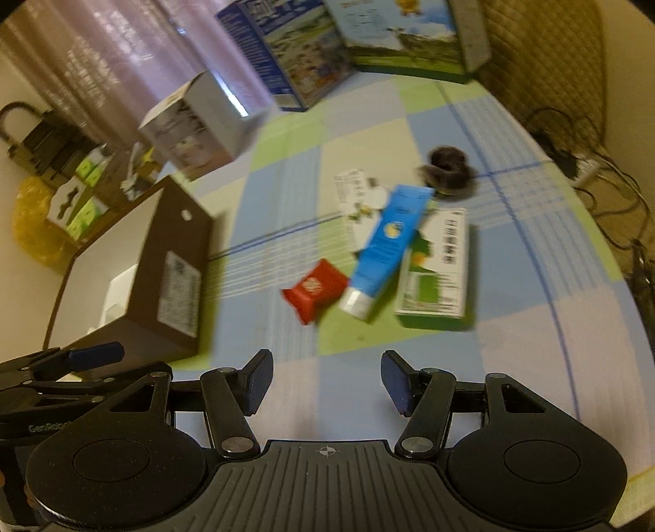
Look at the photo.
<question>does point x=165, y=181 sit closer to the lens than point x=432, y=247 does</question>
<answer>nope</answer>
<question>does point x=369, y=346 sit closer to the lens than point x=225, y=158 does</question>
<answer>yep</answer>
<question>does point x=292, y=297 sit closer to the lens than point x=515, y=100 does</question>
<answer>yep</answer>
